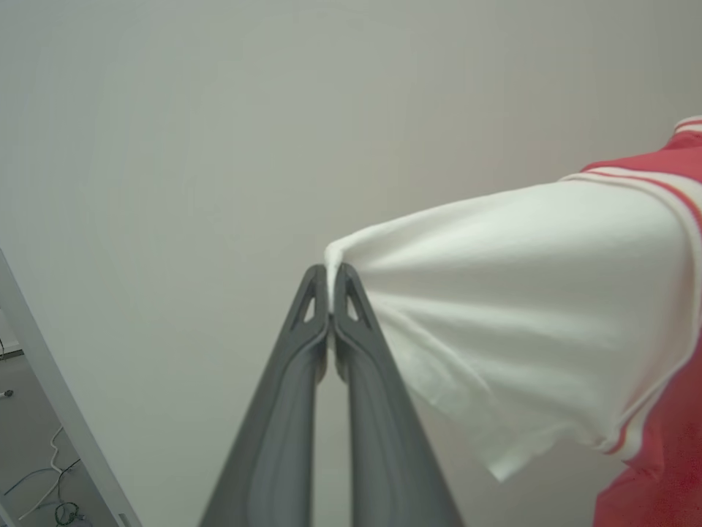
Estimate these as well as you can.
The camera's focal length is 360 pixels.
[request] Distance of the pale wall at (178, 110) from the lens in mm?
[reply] ~242 millimeters
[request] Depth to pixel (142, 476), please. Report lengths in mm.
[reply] ~365 millimeters
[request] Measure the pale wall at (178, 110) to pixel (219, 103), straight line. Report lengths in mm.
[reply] ~30 millimeters
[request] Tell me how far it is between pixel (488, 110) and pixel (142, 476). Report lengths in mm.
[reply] ~491 millimeters
